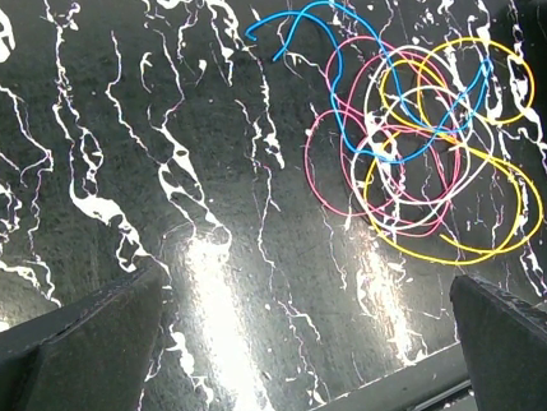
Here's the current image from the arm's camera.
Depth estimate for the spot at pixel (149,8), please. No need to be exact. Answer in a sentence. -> Seen from the camera, the spot at pixel (149,8) lies at a depth of 35 cm.
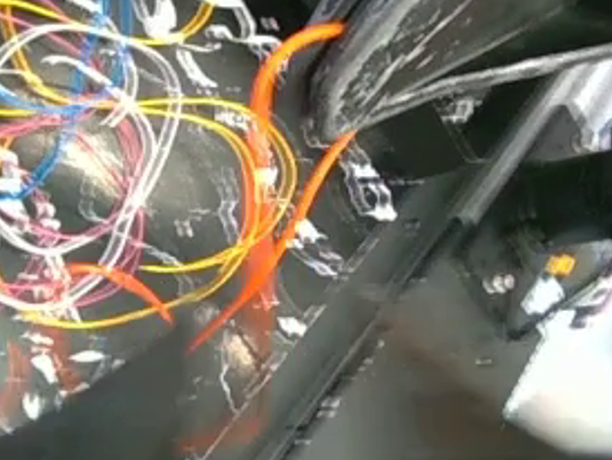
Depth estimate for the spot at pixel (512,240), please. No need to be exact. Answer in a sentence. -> Seen from the camera, the spot at pixel (512,240) lies at a depth of 62 cm.
